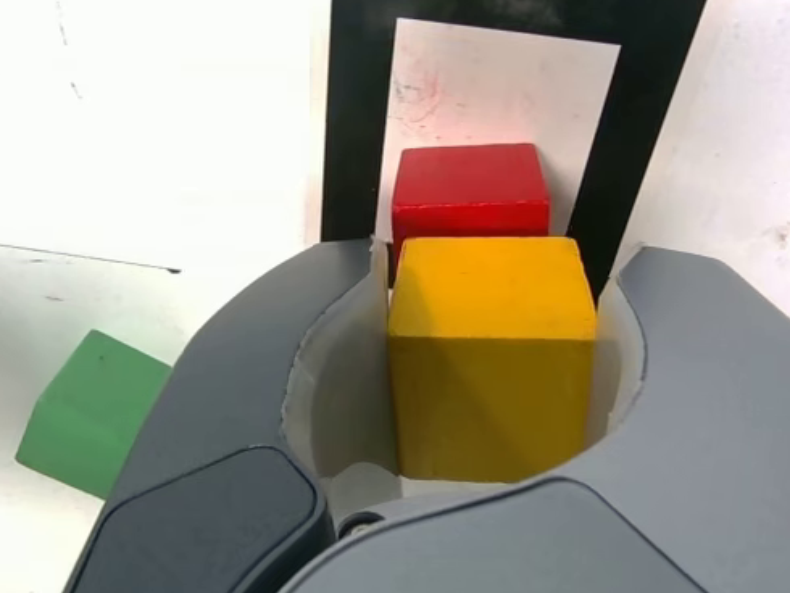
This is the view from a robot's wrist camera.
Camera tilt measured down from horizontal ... 56°
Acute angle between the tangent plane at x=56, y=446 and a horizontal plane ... 4°
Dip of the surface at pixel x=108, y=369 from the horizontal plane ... 89°
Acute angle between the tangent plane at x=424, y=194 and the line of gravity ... 3°
